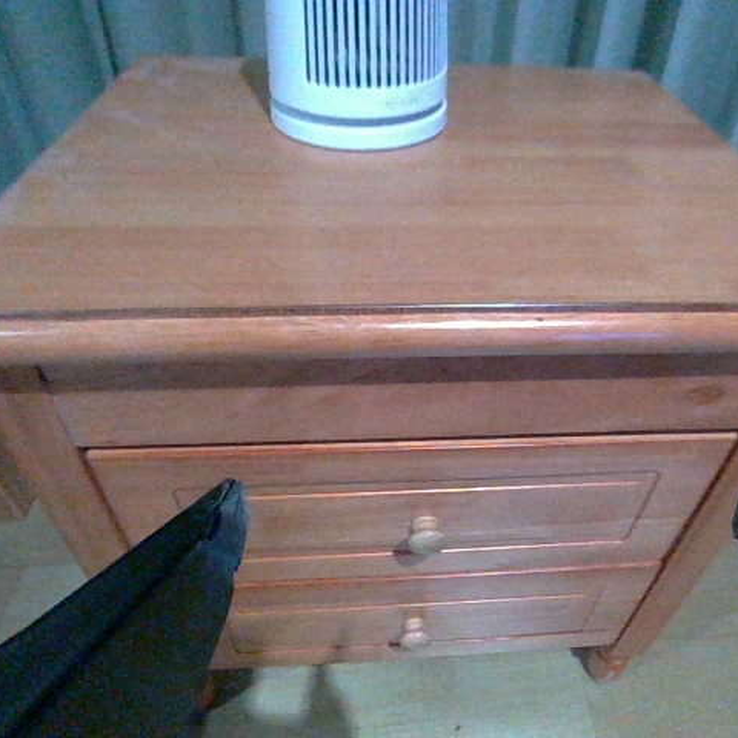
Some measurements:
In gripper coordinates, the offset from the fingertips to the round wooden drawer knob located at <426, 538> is 1 cm to the left, 21 cm down and 20 cm forward.
